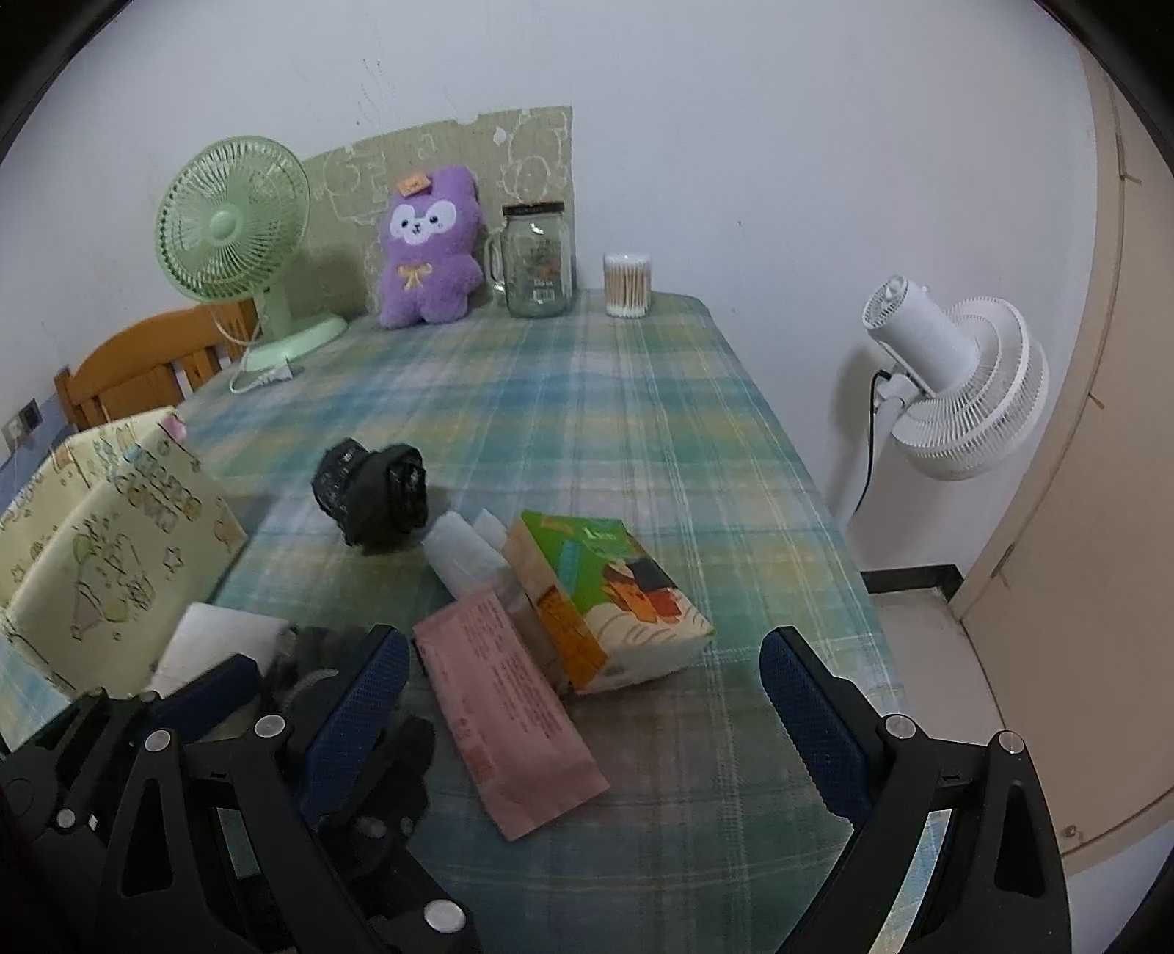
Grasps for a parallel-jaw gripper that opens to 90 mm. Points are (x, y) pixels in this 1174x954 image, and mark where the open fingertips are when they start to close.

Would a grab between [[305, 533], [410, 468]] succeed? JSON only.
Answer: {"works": true}

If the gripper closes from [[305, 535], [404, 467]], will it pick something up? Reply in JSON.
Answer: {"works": true}

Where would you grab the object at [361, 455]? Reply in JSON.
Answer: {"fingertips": [[313, 531], [460, 485]]}

